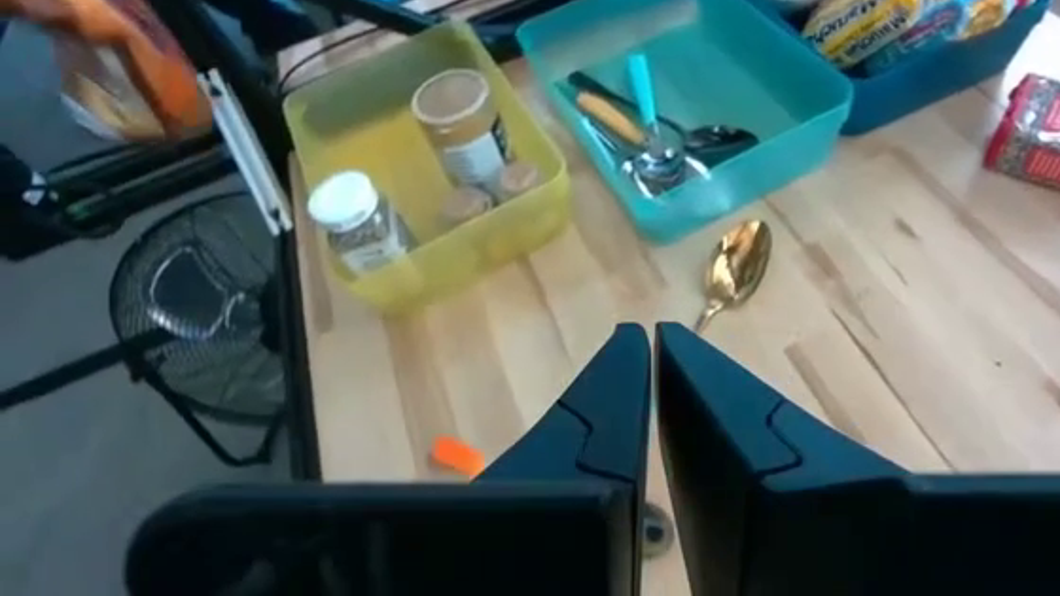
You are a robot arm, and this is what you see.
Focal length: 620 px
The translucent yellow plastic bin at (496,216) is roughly 7 in across.
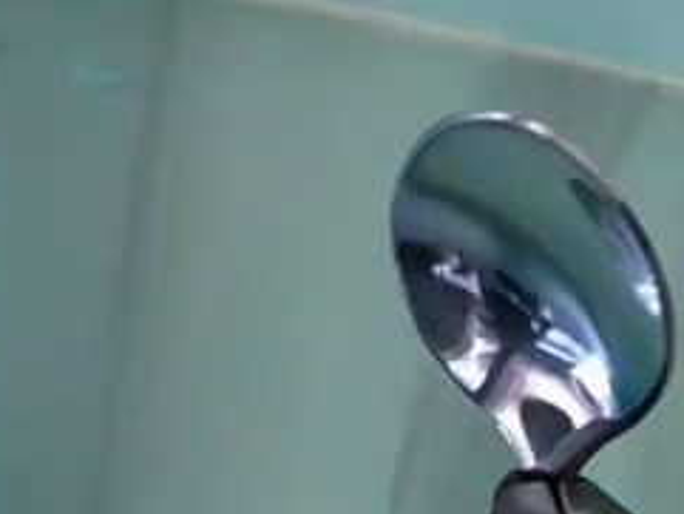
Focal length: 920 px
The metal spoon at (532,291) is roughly 1 in across.
